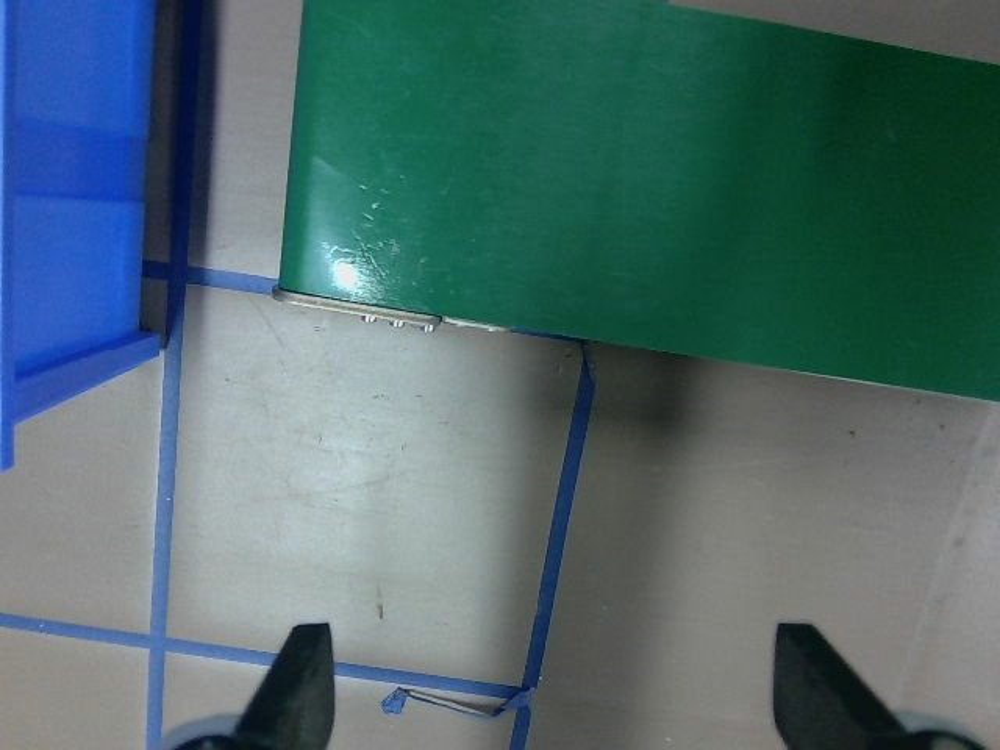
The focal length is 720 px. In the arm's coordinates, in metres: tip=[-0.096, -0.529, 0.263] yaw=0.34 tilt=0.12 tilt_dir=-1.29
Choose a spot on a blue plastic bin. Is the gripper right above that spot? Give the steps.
Blue plastic bin: pixel (78, 55)
Where the gripper would land: (528, 374)
Gap right in the picture ≈ -0.198 m
Gap up in the picture ≈ 0.160 m
Picture right, in the arm's axes = (cos(yaw), sin(yaw)) = (cos(0.34), sin(0.34)) = (0.943, 0.333)
Picture up, in the arm's axes = (-sin(yaw), cos(yaw)) = (-0.333, 0.943)
Move = gap right × picture right + gap up × picture up = -0.198 × (0.943, 0.333) + 0.160 × (-0.333, 0.943) = (-0.240, 0.085) m
New position = tip + move = (-0.096, -0.529) + (-0.240, 0.085) = (-0.336, -0.444) m
Length of the move = √((-0.240)² + 0.085²) = 0.255 m
Lined up (within 0.02 m)? 0.255 ≥ 0.02, so no
